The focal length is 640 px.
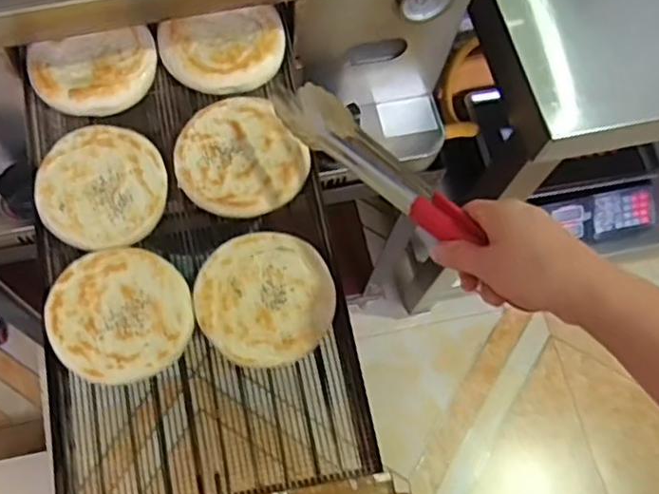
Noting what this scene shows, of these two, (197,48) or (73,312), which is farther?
(197,48)

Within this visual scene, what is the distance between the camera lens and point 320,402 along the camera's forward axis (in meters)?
0.587

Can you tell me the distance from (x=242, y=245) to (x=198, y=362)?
116 mm

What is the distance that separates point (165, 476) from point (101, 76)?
39.2 centimetres

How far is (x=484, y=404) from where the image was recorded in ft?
4.543

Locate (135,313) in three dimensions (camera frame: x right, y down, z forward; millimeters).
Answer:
(-175, 60, 563)

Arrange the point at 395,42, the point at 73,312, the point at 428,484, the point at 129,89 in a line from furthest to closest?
the point at 428,484
the point at 395,42
the point at 129,89
the point at 73,312

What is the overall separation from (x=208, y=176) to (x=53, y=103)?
0.182m

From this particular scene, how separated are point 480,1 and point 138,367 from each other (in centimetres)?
57.9

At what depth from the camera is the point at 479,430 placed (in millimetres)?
1364

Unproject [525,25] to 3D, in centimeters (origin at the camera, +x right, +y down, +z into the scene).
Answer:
(37.1, -42.2, 131.4)

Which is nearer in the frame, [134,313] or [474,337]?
[134,313]

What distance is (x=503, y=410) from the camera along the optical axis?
1388 millimetres

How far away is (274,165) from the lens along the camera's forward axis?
2.046 feet

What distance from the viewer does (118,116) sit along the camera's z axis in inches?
25.43

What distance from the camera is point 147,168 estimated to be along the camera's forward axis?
61.0cm

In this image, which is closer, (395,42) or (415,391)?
(395,42)

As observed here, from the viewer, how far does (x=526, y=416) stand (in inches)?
54.63

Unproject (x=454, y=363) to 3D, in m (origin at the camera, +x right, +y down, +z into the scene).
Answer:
(0.266, 0.251, 1.397)

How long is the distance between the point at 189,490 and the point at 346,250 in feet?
2.762

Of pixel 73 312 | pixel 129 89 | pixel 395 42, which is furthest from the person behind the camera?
pixel 395 42

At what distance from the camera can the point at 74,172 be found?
1.973 feet

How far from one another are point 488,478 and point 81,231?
1057 mm
